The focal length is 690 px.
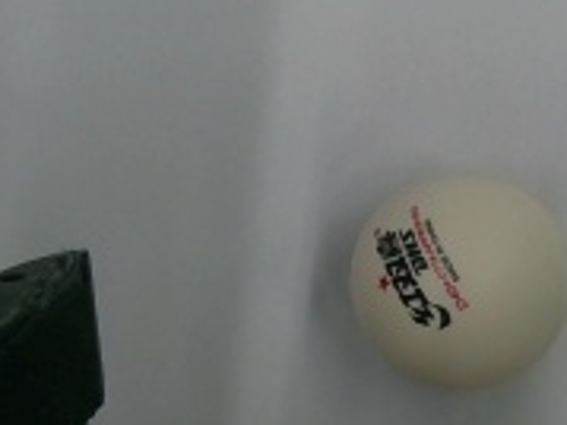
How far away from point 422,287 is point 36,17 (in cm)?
11.1

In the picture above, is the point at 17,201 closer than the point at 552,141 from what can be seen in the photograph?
No

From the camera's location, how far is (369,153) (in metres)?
0.153

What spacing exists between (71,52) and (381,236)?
8.9 centimetres

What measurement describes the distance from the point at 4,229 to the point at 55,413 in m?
0.101

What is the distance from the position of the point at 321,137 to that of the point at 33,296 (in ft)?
0.289

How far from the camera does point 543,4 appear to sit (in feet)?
0.469

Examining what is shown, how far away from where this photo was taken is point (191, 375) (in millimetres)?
166

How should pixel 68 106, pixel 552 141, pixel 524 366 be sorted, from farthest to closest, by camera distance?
1. pixel 68 106
2. pixel 552 141
3. pixel 524 366

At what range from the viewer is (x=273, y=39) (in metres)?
0.155

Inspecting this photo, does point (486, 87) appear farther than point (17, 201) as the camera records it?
No

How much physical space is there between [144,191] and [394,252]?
70 millimetres

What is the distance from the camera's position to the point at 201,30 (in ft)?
0.517

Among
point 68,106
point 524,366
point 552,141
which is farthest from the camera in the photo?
point 68,106

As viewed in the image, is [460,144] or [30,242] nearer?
[460,144]

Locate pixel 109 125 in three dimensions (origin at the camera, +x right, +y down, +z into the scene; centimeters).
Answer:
(-4.0, -2.0, 16.4)

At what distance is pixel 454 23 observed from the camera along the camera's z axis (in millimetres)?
147

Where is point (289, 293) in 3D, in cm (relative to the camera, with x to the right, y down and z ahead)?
(0.2, 1.9, 16.0)

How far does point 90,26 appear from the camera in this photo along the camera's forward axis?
16.3cm

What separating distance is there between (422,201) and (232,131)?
5.6 centimetres

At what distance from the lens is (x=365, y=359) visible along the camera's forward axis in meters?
0.158

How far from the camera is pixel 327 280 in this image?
6.21 inches

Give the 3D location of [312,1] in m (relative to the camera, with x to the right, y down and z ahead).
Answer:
(0.007, -0.046, 0.152)
